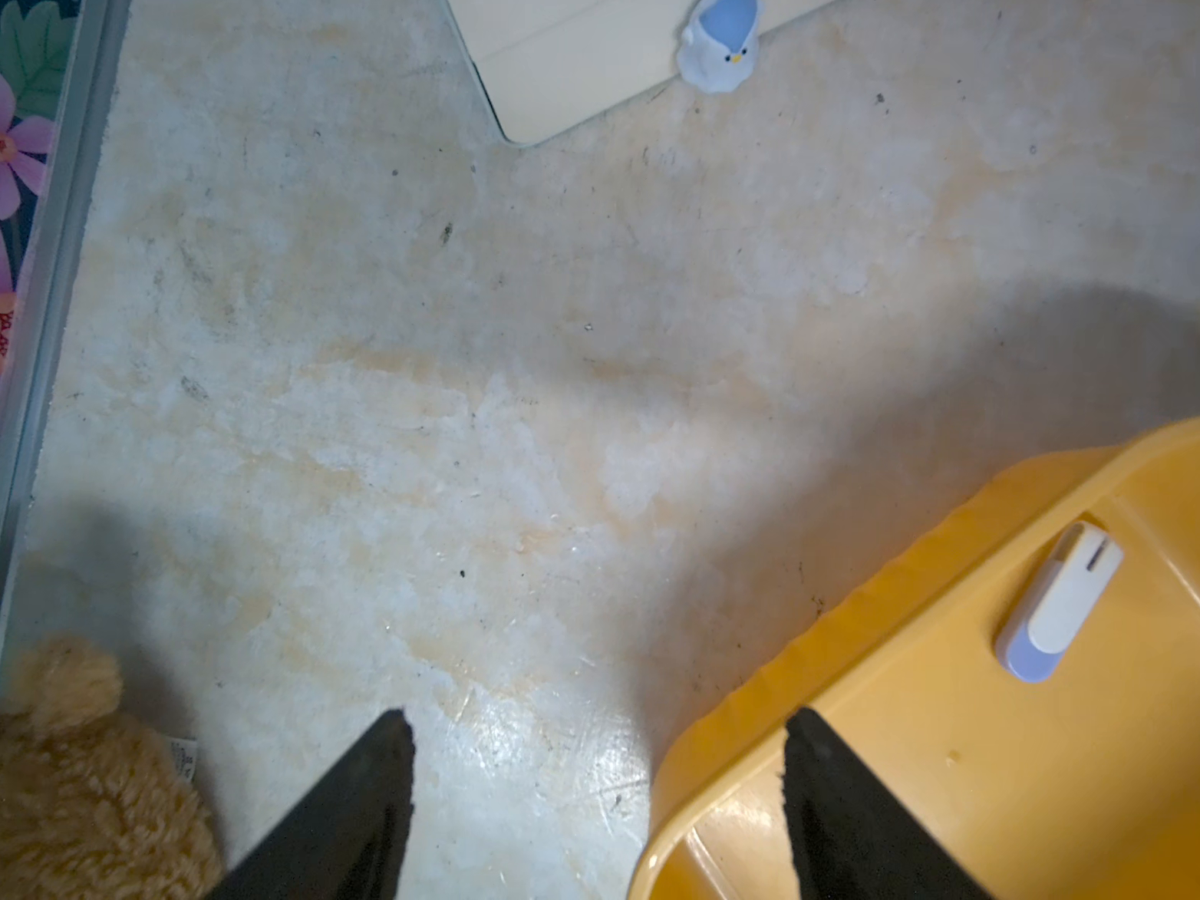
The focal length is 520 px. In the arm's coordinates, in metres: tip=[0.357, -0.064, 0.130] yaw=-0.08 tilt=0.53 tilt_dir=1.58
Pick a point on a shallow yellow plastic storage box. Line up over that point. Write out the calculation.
Shallow yellow plastic storage box: at (1170, 773)
Spot straight below the gripper: (626, 592)
Gap right in the picture ≈ 0.202 m
Gap up in the picture ≈ -0.059 m
Picture right, in the arm's axes = (cos(yaw), sin(yaw)) = (cos(-0.08), sin(-0.08)) = (0.997, -0.080)
Picture up, in the arm's axes = (-sin(yaw), cos(yaw)) = (0.080, 0.997)
Move = gap right × picture right + gap up × picture up = 0.202 × (0.997, -0.080) + (-0.059) × (0.080, 0.997) = (0.197, -0.075) m
Target = tip + move = (0.357, -0.064) + (0.197, -0.075) = (0.554, -0.139) m
Length of the move = √(0.197² + (-0.075)²) = 0.211 m
Lined up before moving (within 0.02 m)? 0.211 ≥ 0.02, so no
